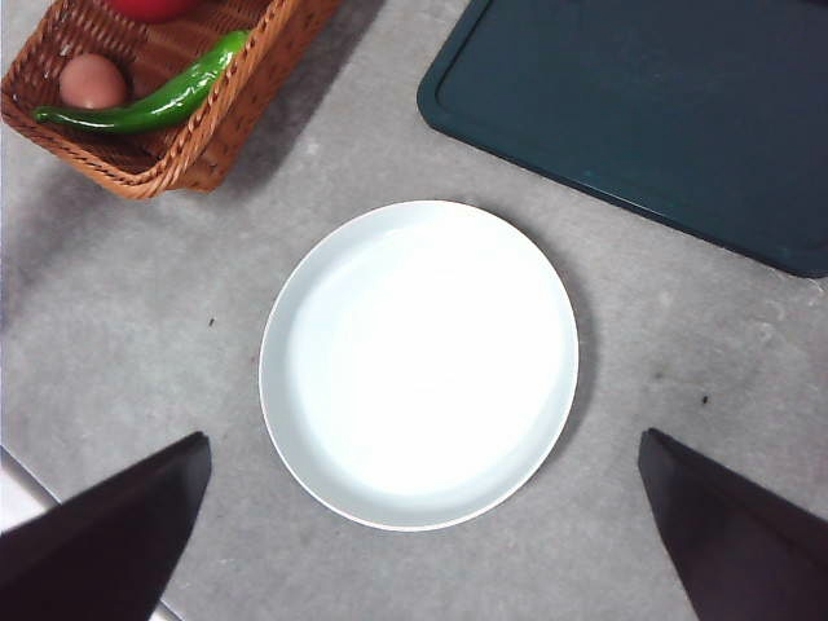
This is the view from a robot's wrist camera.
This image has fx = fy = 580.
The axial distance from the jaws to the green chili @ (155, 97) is 33 cm.
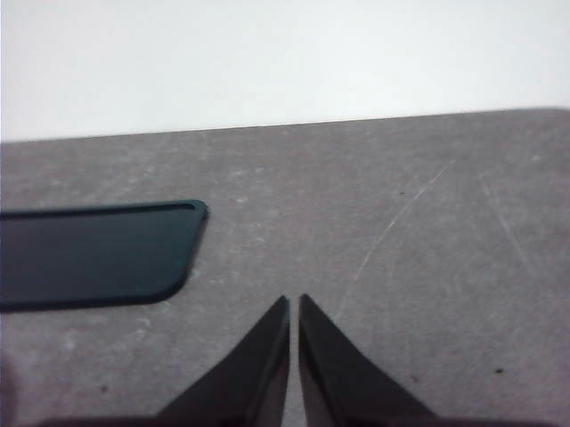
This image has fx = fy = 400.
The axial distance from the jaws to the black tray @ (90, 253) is 24 cm.
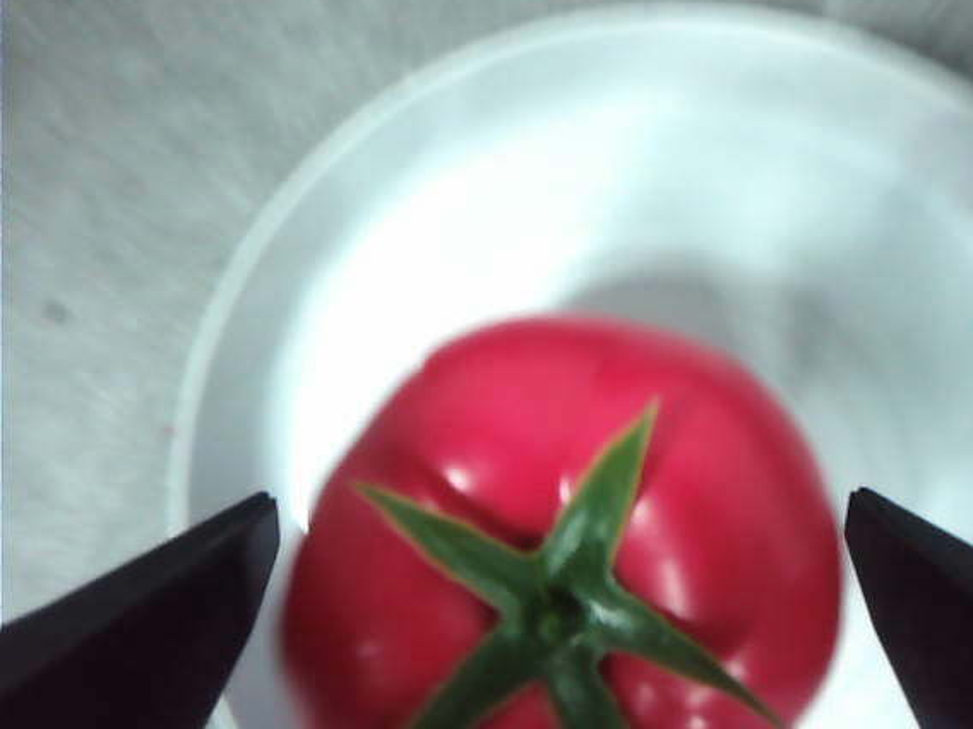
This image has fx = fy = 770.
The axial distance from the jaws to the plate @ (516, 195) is 5 cm.
